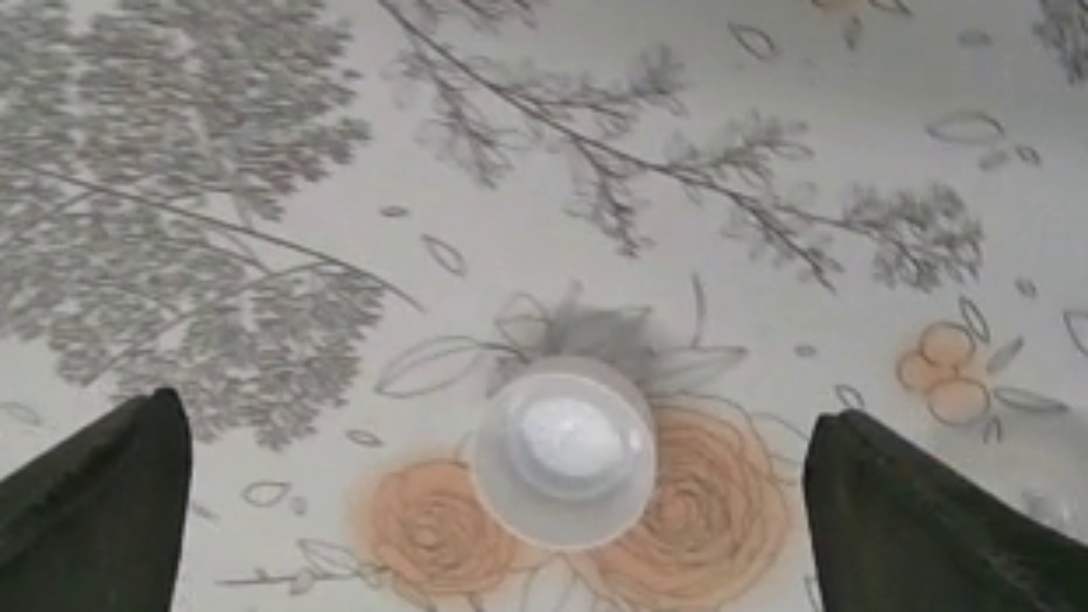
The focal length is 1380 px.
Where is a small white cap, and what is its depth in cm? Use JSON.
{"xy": [561, 449], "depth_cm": 23.1}
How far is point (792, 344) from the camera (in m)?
0.230
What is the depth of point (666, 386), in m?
0.235
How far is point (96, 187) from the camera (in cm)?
24.5
